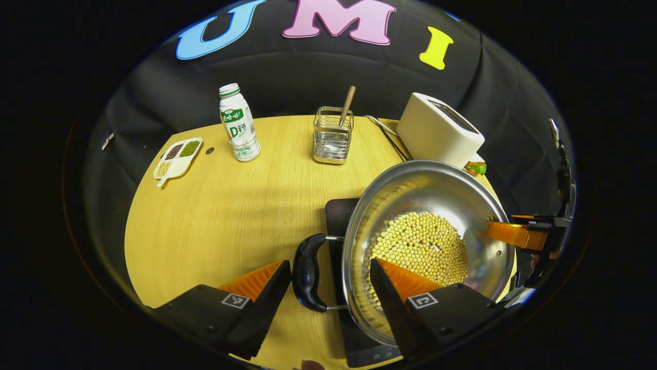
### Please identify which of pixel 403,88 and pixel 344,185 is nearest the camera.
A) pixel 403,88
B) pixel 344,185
B

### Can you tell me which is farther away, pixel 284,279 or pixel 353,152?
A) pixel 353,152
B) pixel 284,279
A

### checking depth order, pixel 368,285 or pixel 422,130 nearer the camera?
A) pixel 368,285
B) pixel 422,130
A

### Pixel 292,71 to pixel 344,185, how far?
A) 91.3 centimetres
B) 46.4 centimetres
B

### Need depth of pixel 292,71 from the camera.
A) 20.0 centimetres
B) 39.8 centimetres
B

